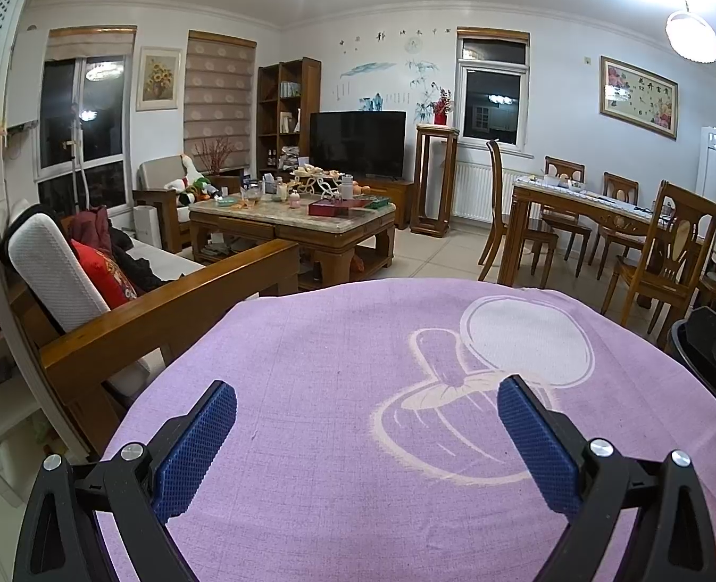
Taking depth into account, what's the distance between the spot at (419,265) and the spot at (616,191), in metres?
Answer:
2.481 metres
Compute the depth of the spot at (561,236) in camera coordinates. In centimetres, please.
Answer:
325.8 centimetres
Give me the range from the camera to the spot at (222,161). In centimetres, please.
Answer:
373.6 centimetres
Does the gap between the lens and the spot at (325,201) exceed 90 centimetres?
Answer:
Yes
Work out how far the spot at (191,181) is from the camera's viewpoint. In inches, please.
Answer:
120.7 inches
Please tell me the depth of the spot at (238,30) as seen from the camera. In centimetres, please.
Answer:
314.6 centimetres
